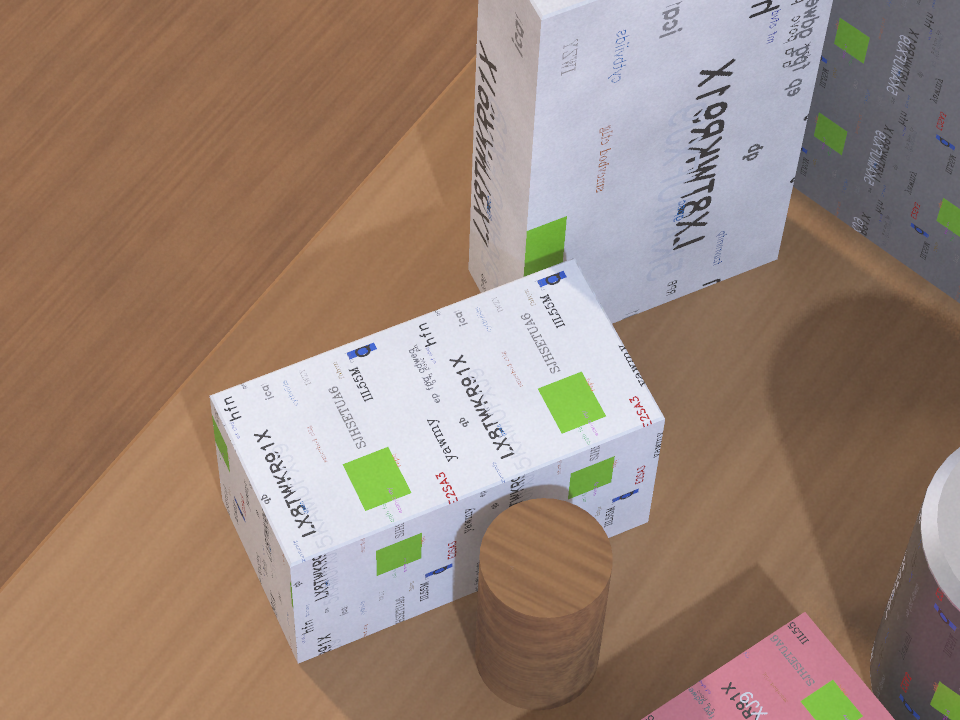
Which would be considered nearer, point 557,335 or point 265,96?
point 557,335

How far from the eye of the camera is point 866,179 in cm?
94.9

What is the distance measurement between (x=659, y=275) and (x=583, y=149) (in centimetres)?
10.1

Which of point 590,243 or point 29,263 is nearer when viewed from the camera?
point 590,243

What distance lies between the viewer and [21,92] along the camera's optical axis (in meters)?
1.801

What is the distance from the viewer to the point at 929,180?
0.923 metres

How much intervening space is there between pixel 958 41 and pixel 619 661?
8.83 inches

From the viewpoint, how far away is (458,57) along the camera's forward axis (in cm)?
182.3

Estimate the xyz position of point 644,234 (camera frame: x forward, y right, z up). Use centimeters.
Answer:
(91.1, 5.4, 4.1)

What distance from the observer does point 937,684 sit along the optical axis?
82.5 cm

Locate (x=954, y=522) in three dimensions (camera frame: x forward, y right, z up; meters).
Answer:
(0.794, 0.136, -0.047)

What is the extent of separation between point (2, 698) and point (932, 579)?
29.8cm

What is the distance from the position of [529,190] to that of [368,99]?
3.150 ft

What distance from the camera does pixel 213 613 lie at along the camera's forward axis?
895 mm

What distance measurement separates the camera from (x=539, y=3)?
78.4 cm

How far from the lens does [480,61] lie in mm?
855

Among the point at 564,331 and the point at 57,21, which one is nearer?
the point at 564,331
